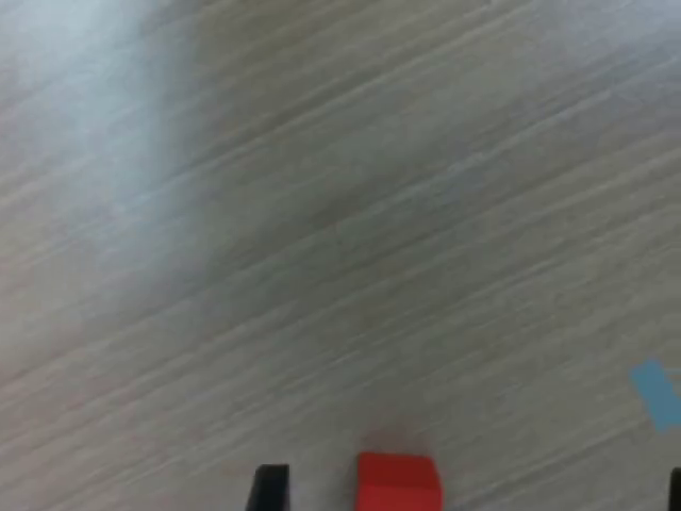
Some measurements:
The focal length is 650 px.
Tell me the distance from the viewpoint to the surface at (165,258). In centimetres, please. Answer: Estimated at 22.1cm.
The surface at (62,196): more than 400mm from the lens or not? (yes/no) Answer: no
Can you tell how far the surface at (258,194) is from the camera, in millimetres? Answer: Around 218mm.
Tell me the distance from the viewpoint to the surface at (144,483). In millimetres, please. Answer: Close to 227mm.
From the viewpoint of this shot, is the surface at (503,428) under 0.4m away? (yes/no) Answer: yes
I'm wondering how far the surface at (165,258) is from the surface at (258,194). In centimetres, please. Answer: roughly 3.8cm
